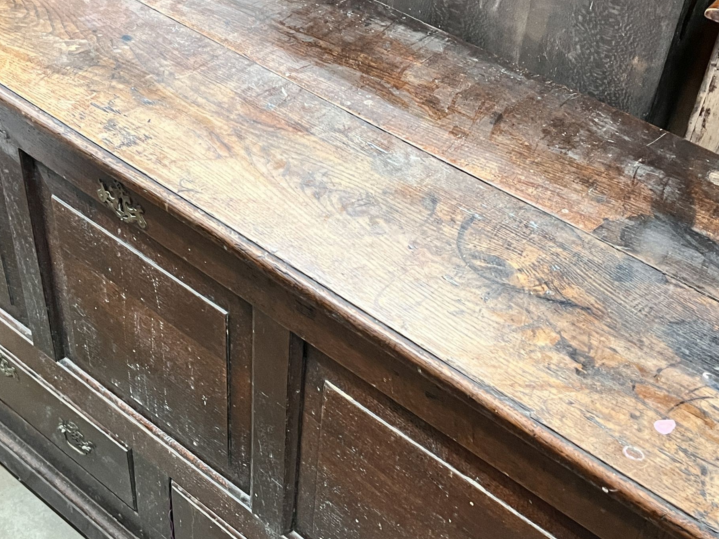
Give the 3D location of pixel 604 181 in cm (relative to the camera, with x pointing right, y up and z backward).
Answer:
(27, 10, -102)

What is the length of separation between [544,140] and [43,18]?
26.6 inches

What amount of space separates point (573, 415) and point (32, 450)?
4.08ft

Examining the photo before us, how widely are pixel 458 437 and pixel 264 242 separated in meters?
0.28

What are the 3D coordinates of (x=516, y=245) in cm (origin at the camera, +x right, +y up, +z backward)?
(16, 2, -95)

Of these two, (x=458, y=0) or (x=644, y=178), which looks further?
(x=458, y=0)

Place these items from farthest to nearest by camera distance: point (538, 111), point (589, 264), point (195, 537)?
point (195, 537)
point (538, 111)
point (589, 264)

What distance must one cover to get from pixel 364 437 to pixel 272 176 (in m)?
0.31

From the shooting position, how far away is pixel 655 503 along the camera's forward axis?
74 cm

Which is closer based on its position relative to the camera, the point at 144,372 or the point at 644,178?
the point at 644,178

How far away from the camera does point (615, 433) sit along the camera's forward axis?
788 millimetres

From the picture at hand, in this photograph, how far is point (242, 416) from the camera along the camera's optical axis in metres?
1.17

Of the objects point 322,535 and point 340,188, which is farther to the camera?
point 322,535

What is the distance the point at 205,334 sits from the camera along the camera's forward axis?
3.72 ft

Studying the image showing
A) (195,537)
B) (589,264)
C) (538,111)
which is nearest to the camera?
(589,264)

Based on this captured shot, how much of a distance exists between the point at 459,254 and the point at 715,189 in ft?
1.04

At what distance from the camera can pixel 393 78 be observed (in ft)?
3.77

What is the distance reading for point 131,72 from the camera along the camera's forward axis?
1.12 m

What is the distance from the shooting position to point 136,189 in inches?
39.0

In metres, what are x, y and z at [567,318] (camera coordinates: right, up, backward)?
(0.20, -0.05, -0.88)

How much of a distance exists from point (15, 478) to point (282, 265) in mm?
1183

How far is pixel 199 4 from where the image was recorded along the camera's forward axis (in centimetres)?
124

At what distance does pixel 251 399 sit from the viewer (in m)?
1.14
